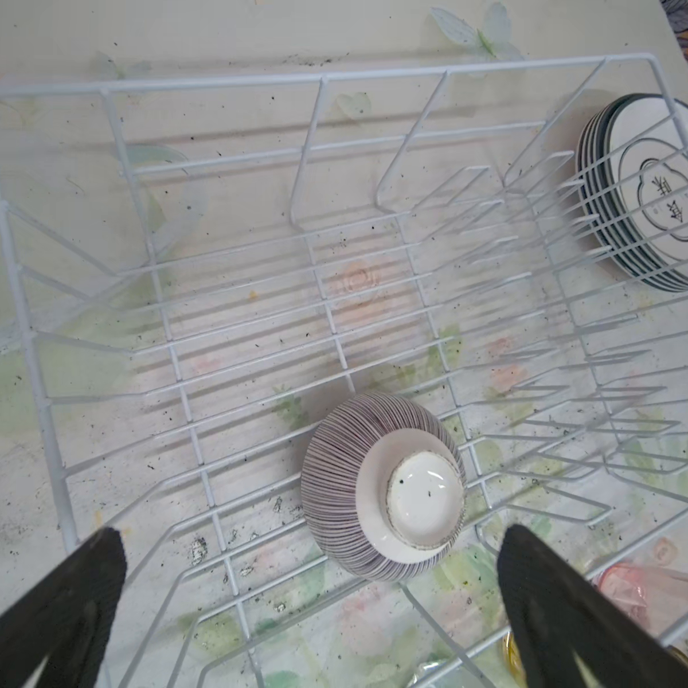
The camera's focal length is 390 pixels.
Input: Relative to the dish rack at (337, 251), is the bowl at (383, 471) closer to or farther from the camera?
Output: closer
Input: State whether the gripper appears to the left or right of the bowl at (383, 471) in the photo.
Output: left
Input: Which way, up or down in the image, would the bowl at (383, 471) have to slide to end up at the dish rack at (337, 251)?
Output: up
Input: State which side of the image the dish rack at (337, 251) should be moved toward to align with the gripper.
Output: left
